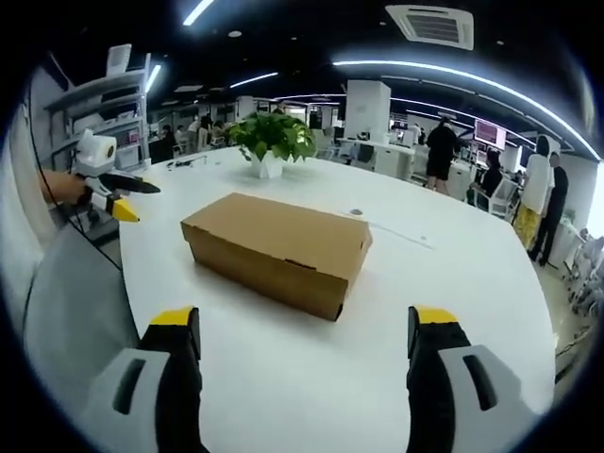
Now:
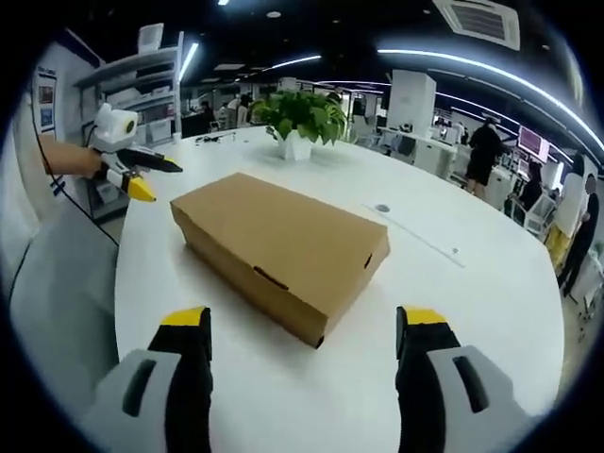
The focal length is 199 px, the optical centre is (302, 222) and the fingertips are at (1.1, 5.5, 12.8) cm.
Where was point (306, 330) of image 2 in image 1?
[324, 307]
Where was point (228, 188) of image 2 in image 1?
[229, 206]
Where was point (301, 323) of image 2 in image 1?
[322, 298]
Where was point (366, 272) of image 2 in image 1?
[361, 254]
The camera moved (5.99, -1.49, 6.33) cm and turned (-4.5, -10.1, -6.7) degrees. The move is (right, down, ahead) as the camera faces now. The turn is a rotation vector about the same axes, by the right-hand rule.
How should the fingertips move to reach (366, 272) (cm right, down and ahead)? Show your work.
In image 1: (361, 254)
Lens distortion: small
Corrected for the turn = (361, 254) rotated by (4.5, 10.1, 6.7) degrees = (397, 249)
Parallax in x = 397 - 366 = 31 px
Pixels from centre = 397 - 302 = 95 px
Depth = (focal length * move right - pixels from centre * move ahead) / parallax = (199 * 5.99 - 95 * 6.33) / 31 = (1192.01 - 601.35) / 31 = 590.66 / 31 = 19.1 cm
Right of the camera: about 6.4 cm
Down from the camera: about 5.0 cm
From the fingertips = (right, down, depth) - fingertips = (6.4, 5.0, 19.1) - (1.1, 5.5, 12.8) = (5.3, -0.5, 6.3) cm
Would closing now pinch that exact spot? no
